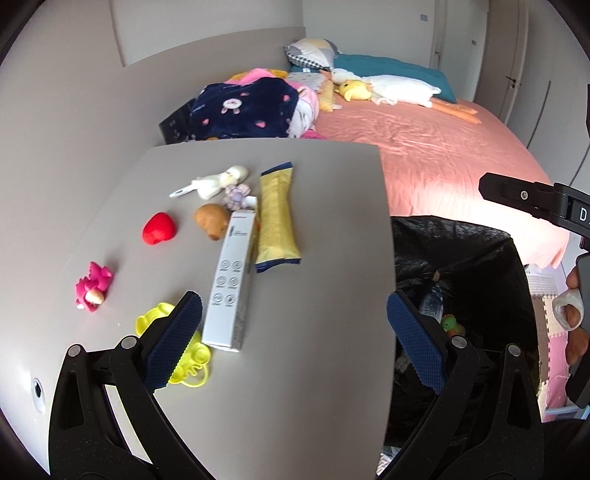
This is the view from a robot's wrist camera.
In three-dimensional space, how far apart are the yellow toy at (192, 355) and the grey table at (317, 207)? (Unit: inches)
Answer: 8.4
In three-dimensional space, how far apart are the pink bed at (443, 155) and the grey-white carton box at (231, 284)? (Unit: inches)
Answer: 41.3
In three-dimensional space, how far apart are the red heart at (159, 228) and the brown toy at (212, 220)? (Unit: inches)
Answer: 3.0
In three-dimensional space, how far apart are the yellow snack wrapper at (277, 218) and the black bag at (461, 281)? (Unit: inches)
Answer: 18.6
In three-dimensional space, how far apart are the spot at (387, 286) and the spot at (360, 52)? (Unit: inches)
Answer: 114.0
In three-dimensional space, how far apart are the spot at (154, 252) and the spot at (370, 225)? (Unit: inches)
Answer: 10.6
